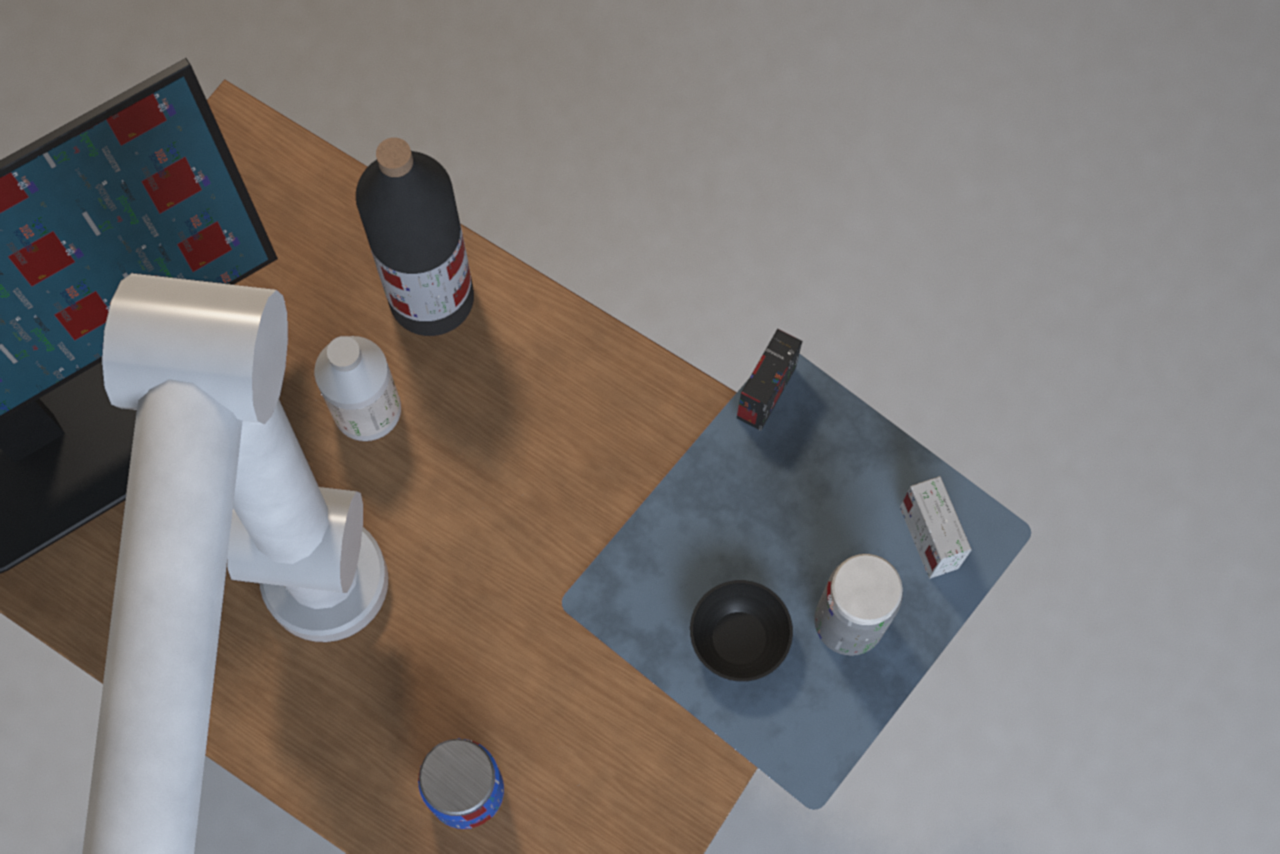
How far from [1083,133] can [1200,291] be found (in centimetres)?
31.5

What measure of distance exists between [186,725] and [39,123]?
6.333 feet

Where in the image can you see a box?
[769, 379]

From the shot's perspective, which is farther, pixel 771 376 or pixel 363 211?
pixel 771 376

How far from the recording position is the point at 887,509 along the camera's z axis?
1736 mm

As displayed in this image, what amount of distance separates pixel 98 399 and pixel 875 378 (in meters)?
1.28

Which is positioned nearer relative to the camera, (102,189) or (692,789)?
(102,189)

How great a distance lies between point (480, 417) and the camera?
1766 mm

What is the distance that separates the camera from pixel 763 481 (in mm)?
1744

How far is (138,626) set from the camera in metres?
1.12

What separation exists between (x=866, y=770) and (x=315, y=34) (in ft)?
4.76

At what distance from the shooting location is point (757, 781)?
2.48 m

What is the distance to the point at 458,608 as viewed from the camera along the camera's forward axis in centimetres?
170.2

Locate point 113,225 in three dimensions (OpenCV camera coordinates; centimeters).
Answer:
(-43.8, -16.8, 146.8)

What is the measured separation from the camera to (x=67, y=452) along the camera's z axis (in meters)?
1.74

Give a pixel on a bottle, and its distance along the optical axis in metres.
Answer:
(416, 238), 1.578 metres

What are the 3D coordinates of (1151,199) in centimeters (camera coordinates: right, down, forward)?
(80.4, -35.7, 277.4)

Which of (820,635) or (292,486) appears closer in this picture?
(292,486)

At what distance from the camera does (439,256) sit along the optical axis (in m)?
1.63
